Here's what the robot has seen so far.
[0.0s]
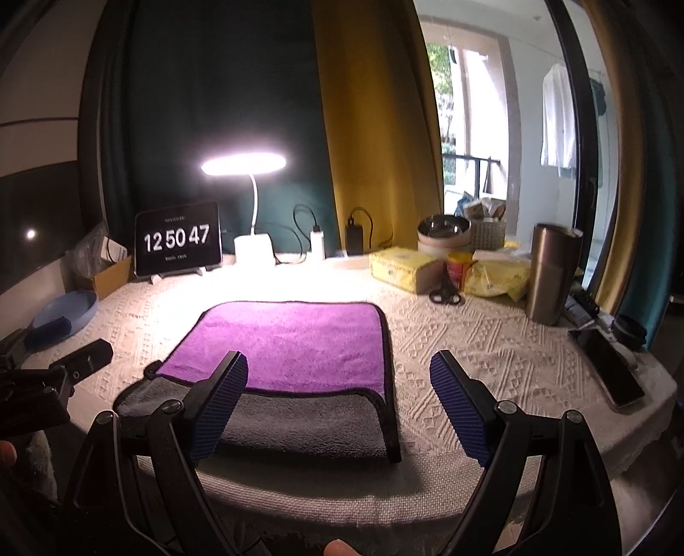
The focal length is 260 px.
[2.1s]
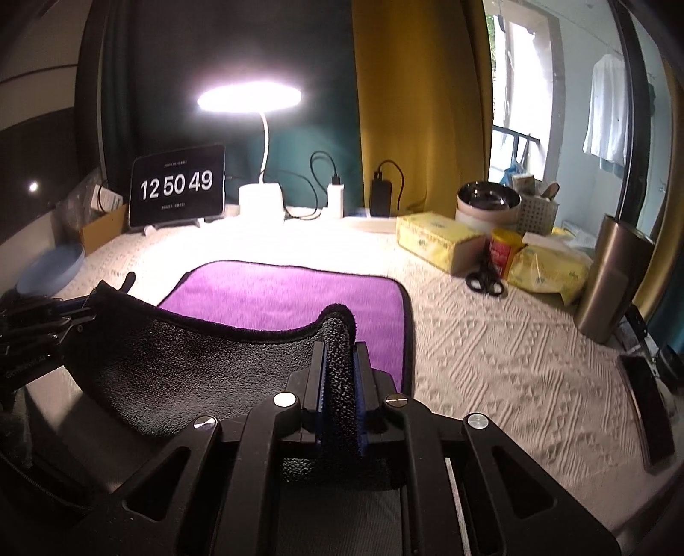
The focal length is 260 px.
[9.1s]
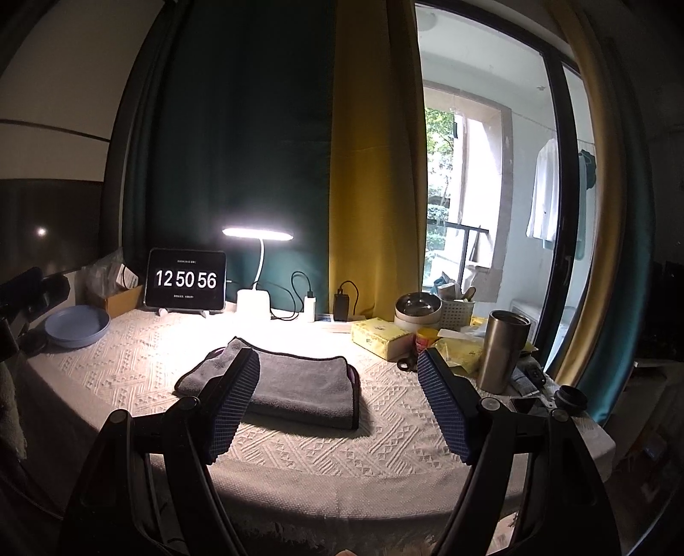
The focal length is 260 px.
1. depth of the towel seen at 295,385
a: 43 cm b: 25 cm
a
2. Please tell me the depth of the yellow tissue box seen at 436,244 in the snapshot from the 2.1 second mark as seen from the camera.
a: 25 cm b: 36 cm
b
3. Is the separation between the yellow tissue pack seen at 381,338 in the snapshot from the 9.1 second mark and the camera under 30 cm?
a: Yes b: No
b
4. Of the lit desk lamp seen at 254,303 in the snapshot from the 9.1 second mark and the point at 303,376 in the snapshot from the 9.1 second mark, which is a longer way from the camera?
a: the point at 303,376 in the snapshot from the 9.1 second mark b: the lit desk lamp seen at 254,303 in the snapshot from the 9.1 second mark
b
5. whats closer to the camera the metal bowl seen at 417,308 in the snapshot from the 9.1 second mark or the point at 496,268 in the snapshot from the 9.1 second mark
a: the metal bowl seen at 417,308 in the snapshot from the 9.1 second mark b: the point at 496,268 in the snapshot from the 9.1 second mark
a
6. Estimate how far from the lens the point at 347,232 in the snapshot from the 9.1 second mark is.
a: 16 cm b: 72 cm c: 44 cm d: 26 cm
b
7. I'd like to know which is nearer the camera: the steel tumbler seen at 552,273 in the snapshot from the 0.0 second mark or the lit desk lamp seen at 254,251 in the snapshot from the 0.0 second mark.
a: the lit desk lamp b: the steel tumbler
b
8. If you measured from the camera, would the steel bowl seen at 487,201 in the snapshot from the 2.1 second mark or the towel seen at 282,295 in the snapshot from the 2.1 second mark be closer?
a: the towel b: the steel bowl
a
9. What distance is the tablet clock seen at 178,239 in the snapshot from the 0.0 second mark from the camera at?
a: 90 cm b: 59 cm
b
